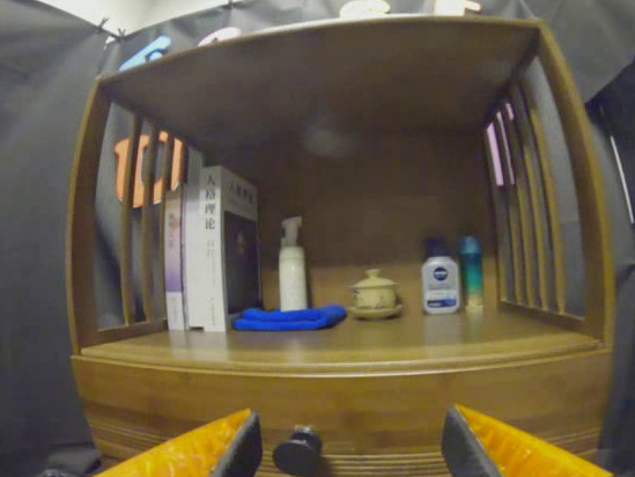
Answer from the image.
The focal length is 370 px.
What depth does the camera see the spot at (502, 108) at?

The camera is 46.5 cm from the spot at (502, 108).

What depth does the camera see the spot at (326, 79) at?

The camera is 45.2 cm from the spot at (326, 79).

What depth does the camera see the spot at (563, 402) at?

The camera is 23.1 cm from the spot at (563, 402).

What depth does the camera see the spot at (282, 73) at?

The camera is 43.7 cm from the spot at (282, 73).

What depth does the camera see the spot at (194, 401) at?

The camera is 29.8 cm from the spot at (194, 401).

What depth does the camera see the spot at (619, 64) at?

The camera is 49.5 cm from the spot at (619, 64).

